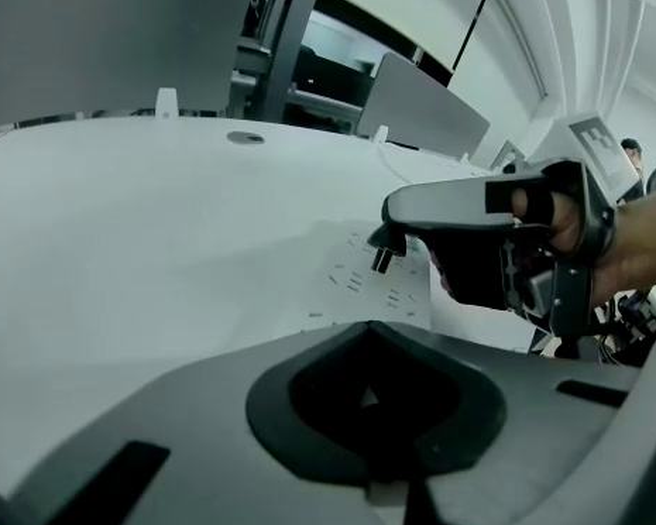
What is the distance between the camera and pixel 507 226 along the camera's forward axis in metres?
0.092

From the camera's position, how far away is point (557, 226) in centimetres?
8.1

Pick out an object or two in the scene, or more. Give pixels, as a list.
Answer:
- white power strip (366,287)

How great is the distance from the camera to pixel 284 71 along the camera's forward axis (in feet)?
1.767

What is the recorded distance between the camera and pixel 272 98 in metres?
0.599

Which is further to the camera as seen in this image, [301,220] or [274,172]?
[274,172]

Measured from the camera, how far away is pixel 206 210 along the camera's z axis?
0.195m

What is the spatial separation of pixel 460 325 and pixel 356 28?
103.1 cm

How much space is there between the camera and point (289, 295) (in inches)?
6.34

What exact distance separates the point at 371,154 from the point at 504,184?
0.433 metres

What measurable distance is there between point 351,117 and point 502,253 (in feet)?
5.036

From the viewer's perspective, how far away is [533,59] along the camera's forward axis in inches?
27.70

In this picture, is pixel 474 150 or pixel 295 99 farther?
pixel 295 99

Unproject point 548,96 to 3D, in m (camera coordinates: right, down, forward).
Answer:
(2.341, -1.710, 1.091)

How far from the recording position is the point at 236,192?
0.225 meters

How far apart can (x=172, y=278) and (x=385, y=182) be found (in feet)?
1.147

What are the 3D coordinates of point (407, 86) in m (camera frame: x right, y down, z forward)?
(0.208, -0.489, 0.441)

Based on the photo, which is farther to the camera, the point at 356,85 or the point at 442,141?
the point at 356,85
